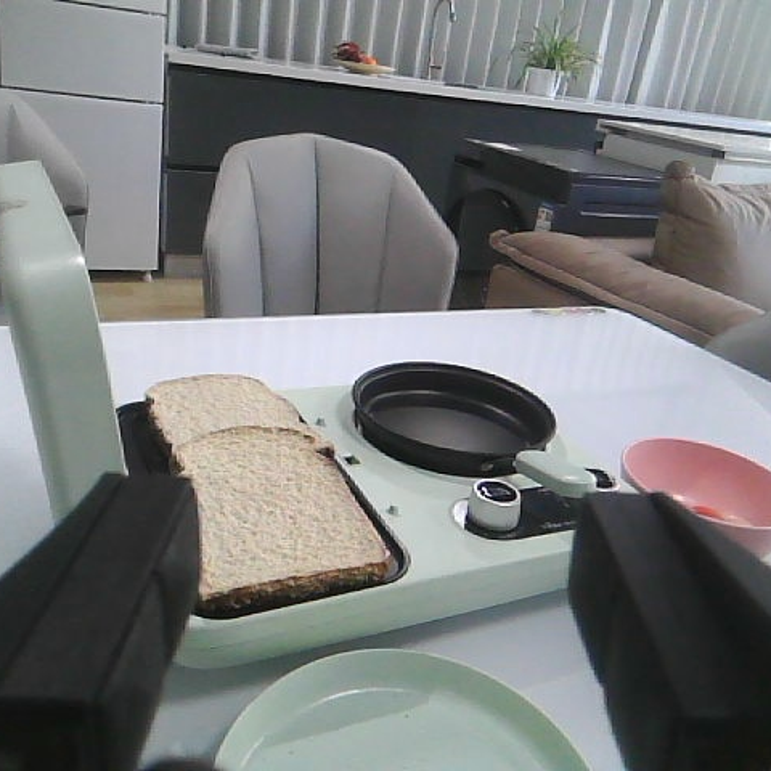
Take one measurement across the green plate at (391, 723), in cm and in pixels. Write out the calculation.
True size: about 15.6 cm
Edges: (243, 709), (542, 709)
Size in the image = 542 - 243 = 299 px
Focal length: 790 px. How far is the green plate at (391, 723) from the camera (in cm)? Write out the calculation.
Depth = focal length * true size / size in the image = 790 * 15.6 / 299 = 41.2 cm
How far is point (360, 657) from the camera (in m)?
0.439
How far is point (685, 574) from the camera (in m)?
0.091
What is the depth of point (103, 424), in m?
0.324
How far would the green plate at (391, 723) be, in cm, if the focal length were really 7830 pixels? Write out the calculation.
Depth = focal length * true size / size in the image = 7830 * 15.6 / 299 = 408.5 cm
